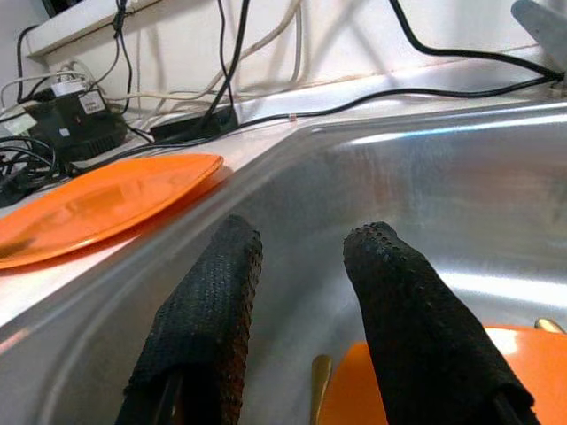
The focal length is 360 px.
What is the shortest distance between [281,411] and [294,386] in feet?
0.079

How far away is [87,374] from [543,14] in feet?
1.244

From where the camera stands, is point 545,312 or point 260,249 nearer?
point 260,249

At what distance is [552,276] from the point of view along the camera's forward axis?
317 mm

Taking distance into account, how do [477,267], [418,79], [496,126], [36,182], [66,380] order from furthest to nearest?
[36,182] > [418,79] > [477,267] > [496,126] > [66,380]

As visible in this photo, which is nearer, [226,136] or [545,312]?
[545,312]

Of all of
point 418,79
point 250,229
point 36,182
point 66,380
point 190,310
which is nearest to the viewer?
point 190,310

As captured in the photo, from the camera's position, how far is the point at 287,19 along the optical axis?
38.1 cm

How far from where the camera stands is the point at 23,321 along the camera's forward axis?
18.4 centimetres

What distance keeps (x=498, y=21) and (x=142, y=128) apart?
58.2 centimetres

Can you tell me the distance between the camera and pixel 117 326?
190mm

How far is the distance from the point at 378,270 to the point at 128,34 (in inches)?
26.62

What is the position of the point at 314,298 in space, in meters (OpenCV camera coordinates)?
(0.030, 0.091, 0.352)

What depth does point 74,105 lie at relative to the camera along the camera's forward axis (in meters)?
0.618

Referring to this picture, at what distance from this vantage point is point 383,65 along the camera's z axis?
1.401 ft

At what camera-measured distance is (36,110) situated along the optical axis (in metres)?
0.615

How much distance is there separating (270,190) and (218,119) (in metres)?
0.242

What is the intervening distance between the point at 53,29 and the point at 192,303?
0.808 m

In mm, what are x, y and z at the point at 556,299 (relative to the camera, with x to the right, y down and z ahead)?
(247, 83, 314)

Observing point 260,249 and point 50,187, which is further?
point 50,187

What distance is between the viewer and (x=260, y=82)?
51.8cm

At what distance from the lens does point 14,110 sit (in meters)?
0.617

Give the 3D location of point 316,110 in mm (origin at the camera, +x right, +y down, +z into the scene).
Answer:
(44, -132, 474)
